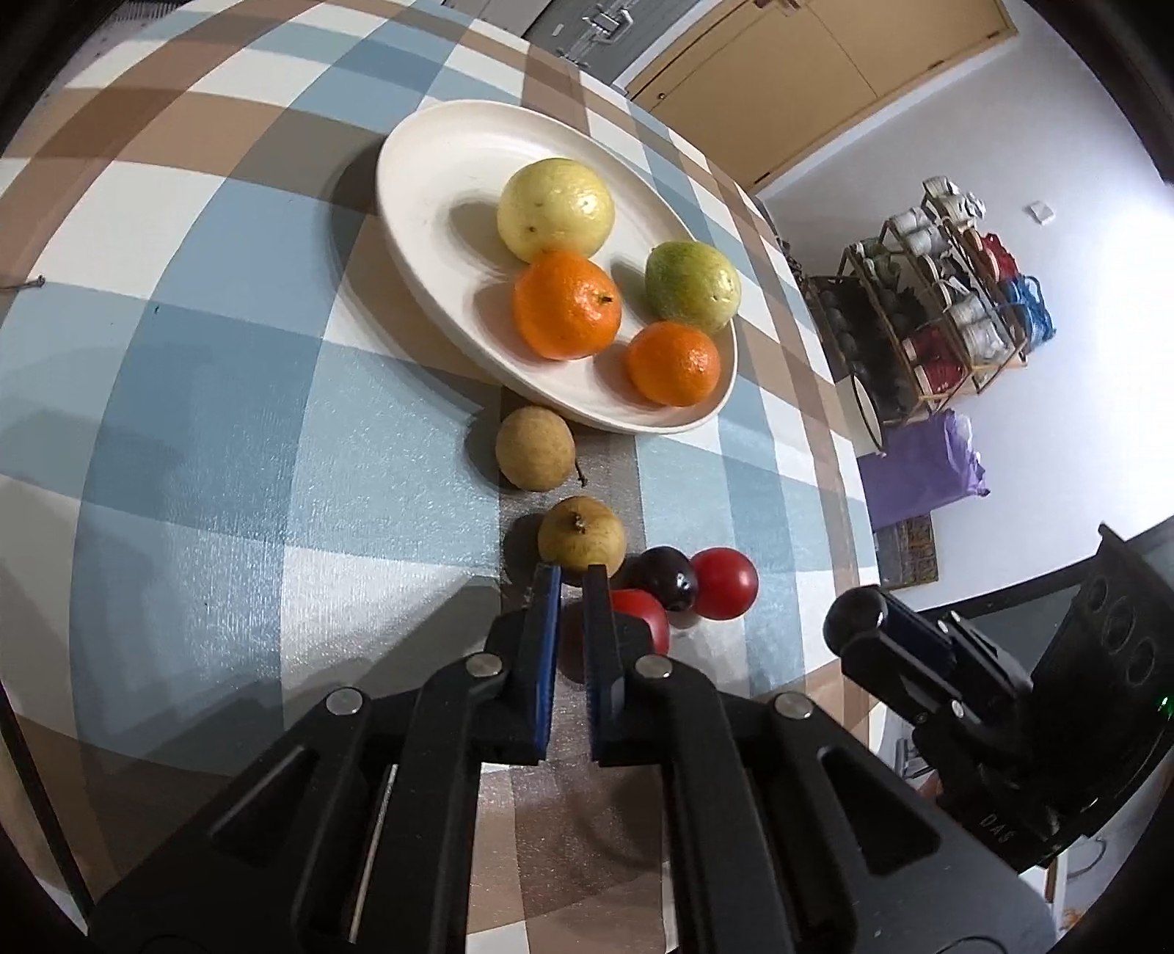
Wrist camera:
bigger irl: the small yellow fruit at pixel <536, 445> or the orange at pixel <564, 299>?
orange
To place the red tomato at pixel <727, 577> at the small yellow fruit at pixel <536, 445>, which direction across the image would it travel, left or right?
left
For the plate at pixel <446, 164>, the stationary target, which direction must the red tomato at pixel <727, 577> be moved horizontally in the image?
left
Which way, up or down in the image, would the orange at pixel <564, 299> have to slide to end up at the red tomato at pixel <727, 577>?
down
